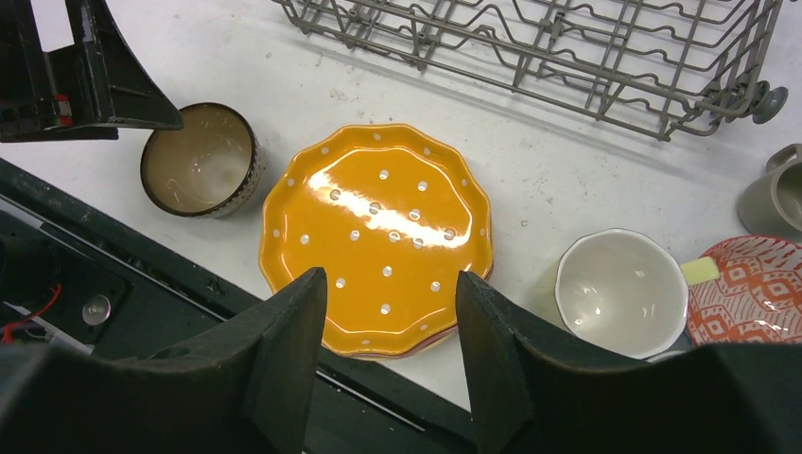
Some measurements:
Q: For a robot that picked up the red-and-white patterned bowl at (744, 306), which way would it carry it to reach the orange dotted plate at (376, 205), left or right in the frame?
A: left
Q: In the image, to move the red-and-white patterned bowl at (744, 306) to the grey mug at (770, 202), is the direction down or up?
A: up
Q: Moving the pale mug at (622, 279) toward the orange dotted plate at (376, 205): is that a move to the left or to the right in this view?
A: left
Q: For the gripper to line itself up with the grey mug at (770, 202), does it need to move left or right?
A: right
